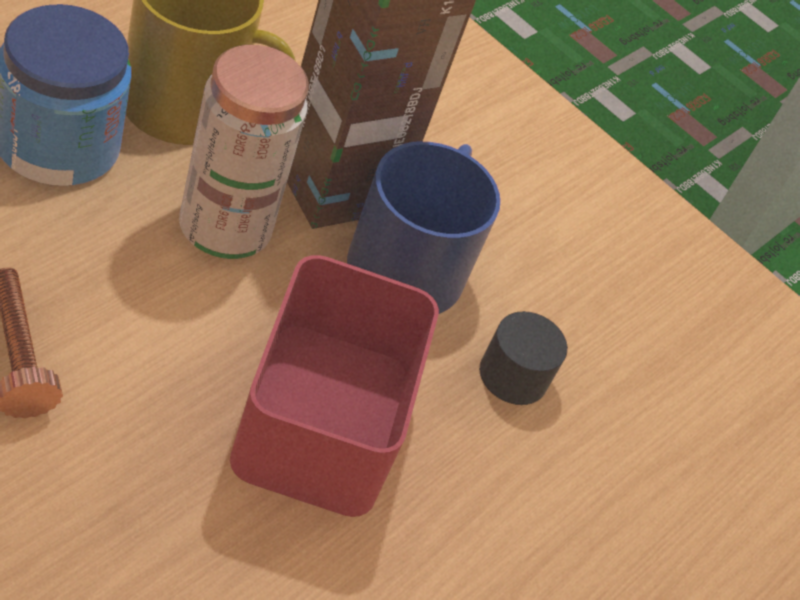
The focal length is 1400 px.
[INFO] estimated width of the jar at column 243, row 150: 64mm
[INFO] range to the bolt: 833mm
